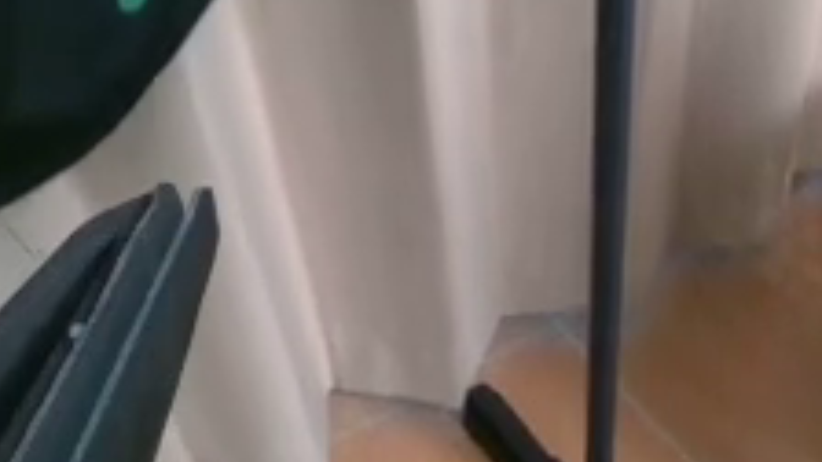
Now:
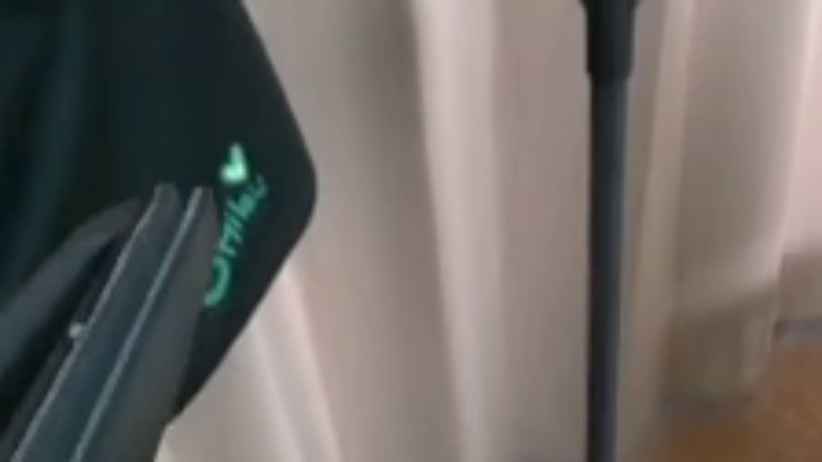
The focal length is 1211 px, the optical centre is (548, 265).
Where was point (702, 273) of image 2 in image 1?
[716, 103]
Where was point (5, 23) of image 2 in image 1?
out of view
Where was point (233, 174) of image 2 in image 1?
out of view
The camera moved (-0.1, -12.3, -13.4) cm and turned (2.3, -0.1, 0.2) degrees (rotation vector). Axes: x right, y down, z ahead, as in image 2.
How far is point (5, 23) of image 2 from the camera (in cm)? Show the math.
Same point in image 1: out of view, so can't triangulate
Estimated depth ≈ 50.1 cm
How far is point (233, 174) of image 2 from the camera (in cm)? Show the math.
Same point in image 1: out of view, so can't triangulate
Estimated depth ≈ 71.9 cm
